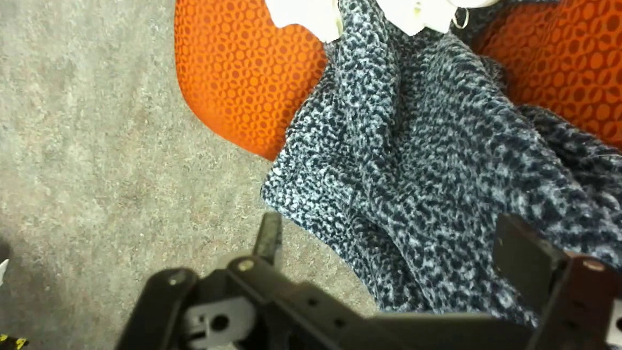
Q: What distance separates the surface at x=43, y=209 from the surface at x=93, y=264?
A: 1.0 feet
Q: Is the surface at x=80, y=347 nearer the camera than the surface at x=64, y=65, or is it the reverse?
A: The surface at x=64, y=65
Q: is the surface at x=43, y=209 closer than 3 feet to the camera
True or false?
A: False
